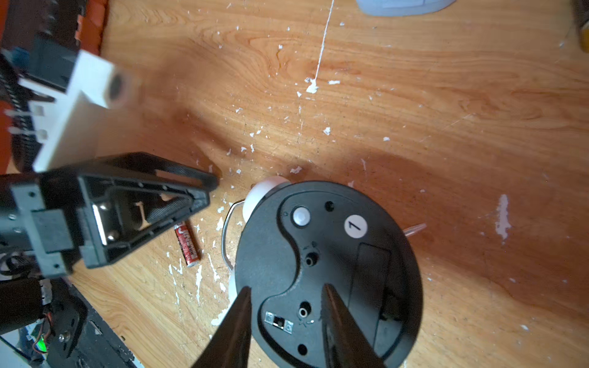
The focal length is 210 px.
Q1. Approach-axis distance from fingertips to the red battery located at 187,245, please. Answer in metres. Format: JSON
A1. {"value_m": 0.107}

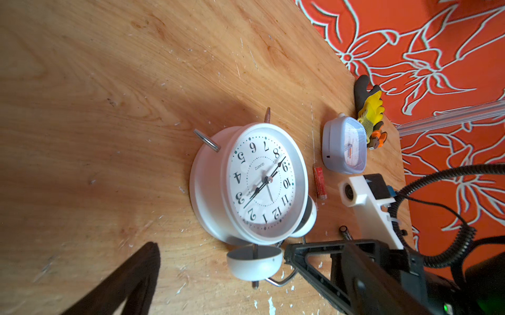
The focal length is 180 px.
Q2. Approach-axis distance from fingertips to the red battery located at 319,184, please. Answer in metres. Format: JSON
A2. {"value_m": 0.171}

